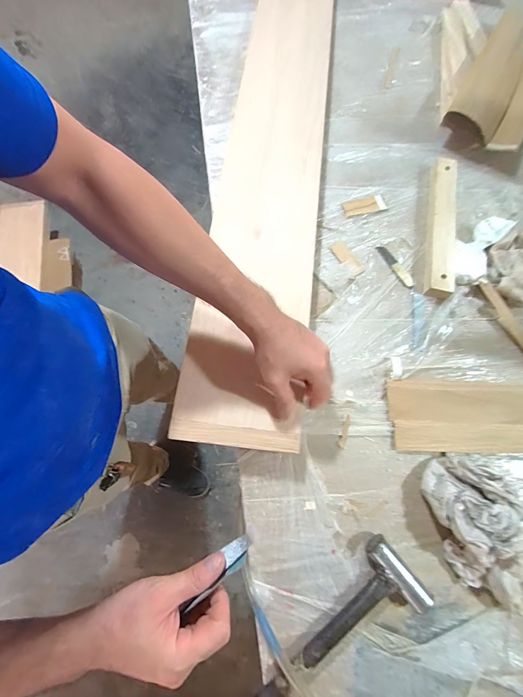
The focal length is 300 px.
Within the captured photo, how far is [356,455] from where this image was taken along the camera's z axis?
440 millimetres

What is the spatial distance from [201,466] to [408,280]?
3.223ft

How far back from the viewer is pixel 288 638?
1.225 feet

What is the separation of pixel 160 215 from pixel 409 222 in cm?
45.3

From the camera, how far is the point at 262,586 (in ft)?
1.28

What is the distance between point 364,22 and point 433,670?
1205 millimetres

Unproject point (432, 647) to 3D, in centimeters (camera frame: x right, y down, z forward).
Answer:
(20.9, 36.5, 37.2)

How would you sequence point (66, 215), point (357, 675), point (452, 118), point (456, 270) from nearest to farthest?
point (357, 675)
point (456, 270)
point (452, 118)
point (66, 215)

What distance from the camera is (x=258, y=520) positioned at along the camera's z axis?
1.358ft

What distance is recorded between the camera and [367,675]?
1.203 feet

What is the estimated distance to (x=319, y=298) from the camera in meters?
0.51

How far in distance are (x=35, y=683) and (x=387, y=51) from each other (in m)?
1.13

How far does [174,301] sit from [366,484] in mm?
1169

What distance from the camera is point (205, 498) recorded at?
1140 mm

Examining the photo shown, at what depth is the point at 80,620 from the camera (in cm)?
27.2

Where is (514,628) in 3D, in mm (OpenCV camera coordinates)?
(316, 349, 380)

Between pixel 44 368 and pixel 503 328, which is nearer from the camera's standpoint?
pixel 44 368

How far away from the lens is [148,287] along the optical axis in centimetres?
139.6

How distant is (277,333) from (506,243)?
1.458 feet

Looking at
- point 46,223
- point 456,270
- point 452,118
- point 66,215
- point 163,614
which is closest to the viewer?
point 163,614

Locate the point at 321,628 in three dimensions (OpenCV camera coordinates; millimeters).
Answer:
(74, 346, 377)

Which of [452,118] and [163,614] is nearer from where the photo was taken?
[163,614]

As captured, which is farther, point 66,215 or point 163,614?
point 66,215
